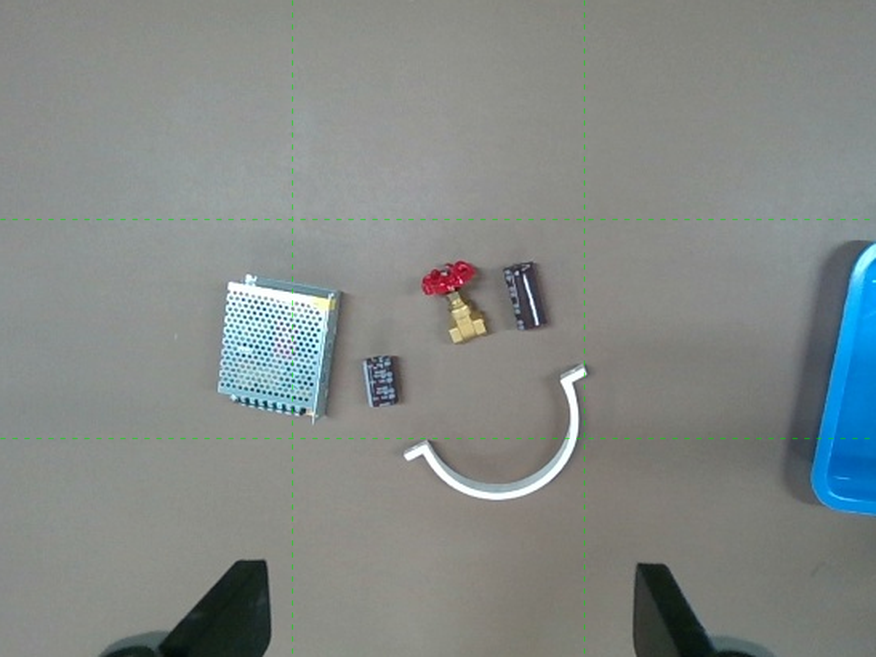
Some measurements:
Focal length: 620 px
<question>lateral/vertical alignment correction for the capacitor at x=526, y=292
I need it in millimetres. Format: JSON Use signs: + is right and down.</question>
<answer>{"right_mm": 43, "down_mm": -91}</answer>
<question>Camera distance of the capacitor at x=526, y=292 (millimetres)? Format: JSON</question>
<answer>{"result_mm": 585}</answer>
